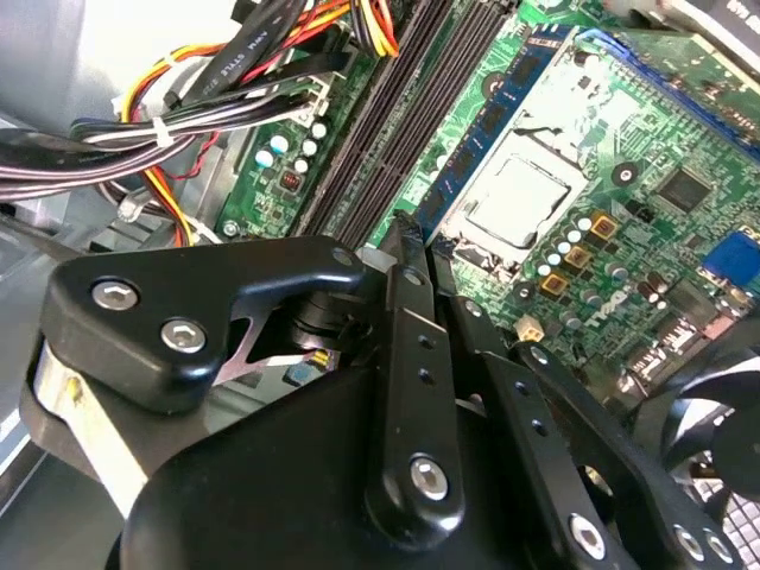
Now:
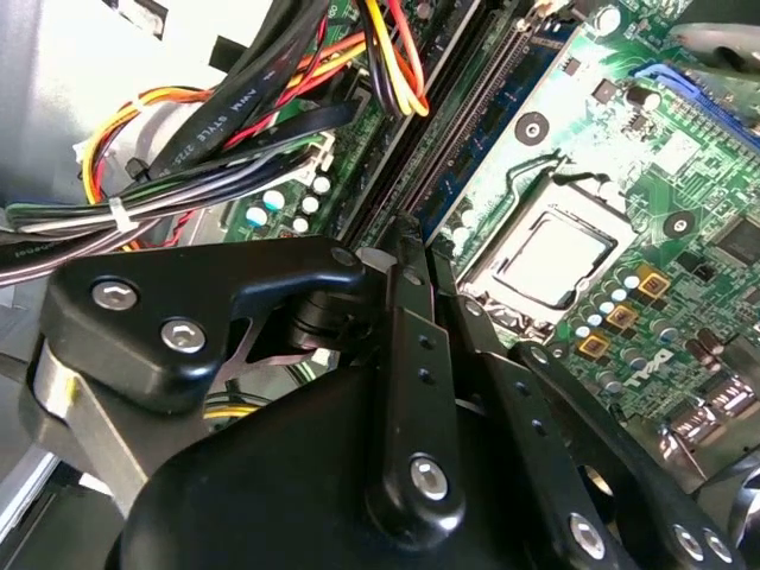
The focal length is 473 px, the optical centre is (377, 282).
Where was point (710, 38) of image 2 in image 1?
[625, 3]
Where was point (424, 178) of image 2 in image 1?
[404, 128]
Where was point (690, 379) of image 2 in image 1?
[643, 320]
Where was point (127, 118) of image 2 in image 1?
[160, 71]
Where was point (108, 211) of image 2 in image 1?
[152, 127]
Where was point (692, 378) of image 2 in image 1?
[645, 319]
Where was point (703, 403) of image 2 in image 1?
[657, 344]
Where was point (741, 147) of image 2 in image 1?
[673, 106]
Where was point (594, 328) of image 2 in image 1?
[554, 268]
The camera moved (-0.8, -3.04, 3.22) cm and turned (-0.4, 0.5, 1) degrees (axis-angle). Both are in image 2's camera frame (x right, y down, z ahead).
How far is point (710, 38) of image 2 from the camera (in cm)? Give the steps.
In image 1: (625, 3)
Lens distortion: small
With the camera's turn undone = (625, 3) rotated by (0.4, -0.5, -1) degrees = (616, -4)
Shift in x = 616 − 710 = -94 px
Pixels from centre = 616 − 377 = 239 px
Depth = (focal length × move right − pixels from centre × move ahead) / shift = (473 × (-0.8) − 239 × 3.22) / (-94) = (-378.4 − 769.58) / (-94) = -1147.98 / (-94) = 12.2 cm
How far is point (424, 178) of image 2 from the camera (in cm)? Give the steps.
In image 1: (404, 128)
Lens distortion: small
With the camera's turn undone = (404, 128) rotated by (0.4, -0.5, -1) degrees = (397, 124)
Shift in y = 124 − 178 = -54 px
Pixels from centre = 124 − 282 = -158 px
Depth = (focal length × move down − pixels from centre × move ahead) / shift = (473 × (-3.04) − (-158) × 3.22) / (-54) = (-1437.92 − (-508.76)) / (-54) = -929.16 / (-54) = 17.2 cm
